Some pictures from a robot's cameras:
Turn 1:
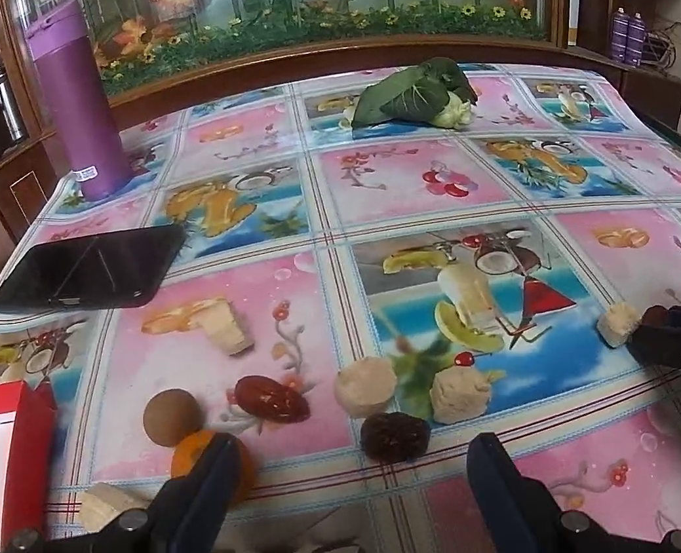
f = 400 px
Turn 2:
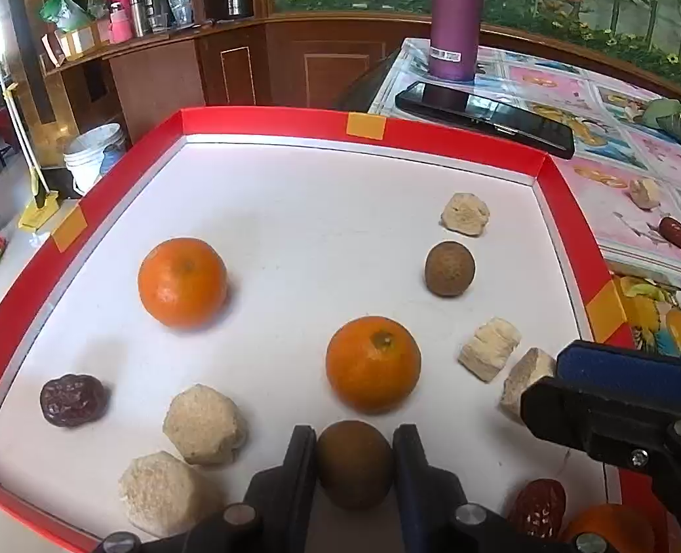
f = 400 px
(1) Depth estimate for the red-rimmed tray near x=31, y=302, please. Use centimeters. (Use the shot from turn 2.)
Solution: 14.7
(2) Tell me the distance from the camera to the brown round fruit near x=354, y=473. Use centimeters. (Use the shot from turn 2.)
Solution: 10.0
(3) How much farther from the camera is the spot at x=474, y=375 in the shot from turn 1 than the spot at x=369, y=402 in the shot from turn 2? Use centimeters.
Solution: 2.7
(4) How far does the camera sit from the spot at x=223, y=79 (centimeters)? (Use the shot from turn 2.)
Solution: 128.2
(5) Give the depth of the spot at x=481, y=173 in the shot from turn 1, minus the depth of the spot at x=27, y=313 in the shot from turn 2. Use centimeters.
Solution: 16.2
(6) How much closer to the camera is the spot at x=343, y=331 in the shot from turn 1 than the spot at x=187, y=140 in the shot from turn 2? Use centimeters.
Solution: 7.9
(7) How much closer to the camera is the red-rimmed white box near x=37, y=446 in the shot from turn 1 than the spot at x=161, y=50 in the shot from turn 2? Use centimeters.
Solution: 102.7
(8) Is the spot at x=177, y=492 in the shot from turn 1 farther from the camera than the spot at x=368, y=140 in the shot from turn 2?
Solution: no
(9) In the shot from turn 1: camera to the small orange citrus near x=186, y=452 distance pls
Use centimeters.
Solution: 12.4
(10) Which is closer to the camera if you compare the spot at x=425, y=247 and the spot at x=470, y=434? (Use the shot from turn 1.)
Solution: spot at x=470, y=434
